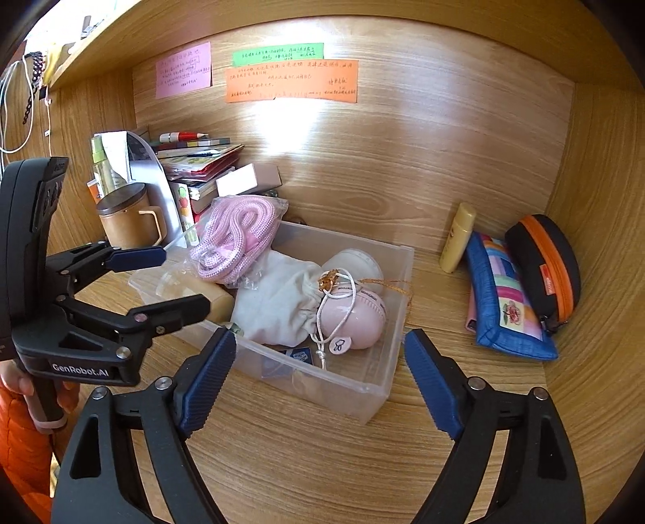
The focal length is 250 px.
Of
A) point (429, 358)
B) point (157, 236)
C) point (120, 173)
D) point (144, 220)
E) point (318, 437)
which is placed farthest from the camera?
point (157, 236)

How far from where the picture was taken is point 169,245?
0.248 metres

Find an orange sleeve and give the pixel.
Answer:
(20, 443)

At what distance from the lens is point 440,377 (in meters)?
0.075

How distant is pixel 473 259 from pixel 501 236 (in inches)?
3.93

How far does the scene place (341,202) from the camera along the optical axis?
37.5 cm

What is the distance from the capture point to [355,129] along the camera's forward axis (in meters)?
0.303

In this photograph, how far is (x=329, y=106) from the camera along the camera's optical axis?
0.291 metres

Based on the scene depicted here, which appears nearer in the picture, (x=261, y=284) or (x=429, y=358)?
(x=429, y=358)

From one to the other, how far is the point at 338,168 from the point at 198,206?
0.707 feet

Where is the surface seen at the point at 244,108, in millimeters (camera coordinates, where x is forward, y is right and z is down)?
(320, -117, -250)

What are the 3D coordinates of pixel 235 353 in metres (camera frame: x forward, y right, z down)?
(0.106, -0.038, 0.040)

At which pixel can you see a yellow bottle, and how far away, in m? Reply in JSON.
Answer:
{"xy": [457, 238], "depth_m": 0.297}

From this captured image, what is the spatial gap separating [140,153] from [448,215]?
1.516 ft

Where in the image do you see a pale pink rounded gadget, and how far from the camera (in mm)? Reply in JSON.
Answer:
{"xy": [355, 318], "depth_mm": 199}

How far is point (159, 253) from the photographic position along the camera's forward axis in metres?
0.190

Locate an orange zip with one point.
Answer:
(544, 265)

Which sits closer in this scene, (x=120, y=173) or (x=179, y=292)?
(x=179, y=292)

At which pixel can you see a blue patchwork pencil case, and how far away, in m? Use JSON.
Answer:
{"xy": [508, 298], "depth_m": 0.209}

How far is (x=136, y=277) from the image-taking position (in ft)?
0.682

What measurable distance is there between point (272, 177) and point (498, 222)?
1.164ft

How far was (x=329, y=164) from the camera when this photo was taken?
13.61 inches
